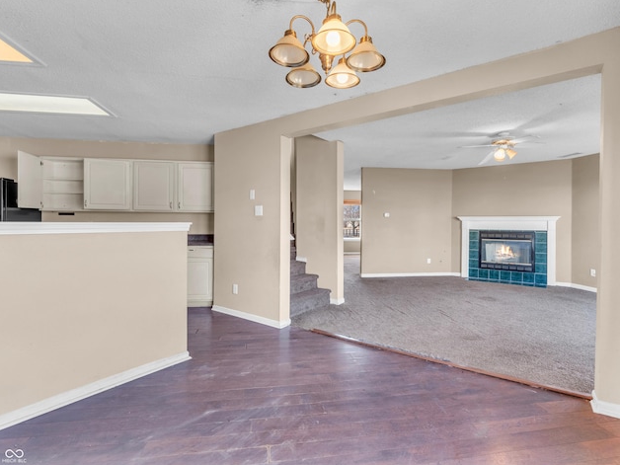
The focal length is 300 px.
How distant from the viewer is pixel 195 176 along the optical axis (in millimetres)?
4512

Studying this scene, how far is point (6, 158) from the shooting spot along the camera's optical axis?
4359 millimetres

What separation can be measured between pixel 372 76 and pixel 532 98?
175cm

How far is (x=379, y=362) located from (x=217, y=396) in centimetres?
131

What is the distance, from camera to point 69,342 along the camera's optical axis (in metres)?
1.98

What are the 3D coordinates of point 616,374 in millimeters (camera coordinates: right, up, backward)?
(1849, -857, -1820)

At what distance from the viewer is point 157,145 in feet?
15.2

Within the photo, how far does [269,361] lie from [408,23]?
2.65 m

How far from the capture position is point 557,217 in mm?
5788

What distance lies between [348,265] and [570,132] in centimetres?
569

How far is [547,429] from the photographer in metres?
1.72

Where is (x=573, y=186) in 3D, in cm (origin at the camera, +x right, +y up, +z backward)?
(503, 89, -576)

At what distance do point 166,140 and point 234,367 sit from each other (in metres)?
3.48

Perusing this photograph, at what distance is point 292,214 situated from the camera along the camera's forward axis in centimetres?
596

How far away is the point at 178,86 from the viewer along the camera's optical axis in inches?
105

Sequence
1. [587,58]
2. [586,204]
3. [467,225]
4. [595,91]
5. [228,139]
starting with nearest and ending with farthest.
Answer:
[587,58], [595,91], [228,139], [586,204], [467,225]

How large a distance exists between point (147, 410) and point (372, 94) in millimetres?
2962

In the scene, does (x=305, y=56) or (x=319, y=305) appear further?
(x=319, y=305)

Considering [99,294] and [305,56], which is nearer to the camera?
[305,56]

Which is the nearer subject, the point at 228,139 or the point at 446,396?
the point at 446,396

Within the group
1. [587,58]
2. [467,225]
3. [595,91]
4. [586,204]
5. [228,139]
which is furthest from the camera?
[467,225]

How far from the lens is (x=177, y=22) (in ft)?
5.96

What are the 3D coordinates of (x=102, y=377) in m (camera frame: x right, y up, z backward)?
(-1.44, -1.01, -2.12)
